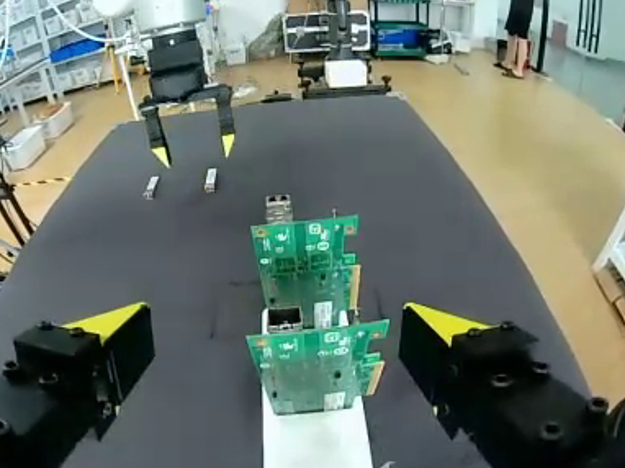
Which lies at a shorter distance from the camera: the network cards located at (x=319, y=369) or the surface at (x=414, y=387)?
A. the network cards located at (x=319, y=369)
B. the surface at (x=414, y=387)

A. the network cards located at (x=319, y=369)

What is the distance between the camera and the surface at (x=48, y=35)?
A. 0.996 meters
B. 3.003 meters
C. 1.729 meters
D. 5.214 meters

B. 3.003 meters

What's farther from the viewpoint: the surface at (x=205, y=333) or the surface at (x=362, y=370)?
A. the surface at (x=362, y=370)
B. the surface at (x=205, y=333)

B. the surface at (x=205, y=333)

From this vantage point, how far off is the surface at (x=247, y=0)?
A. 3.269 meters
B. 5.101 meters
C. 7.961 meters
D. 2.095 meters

A. 3.269 meters

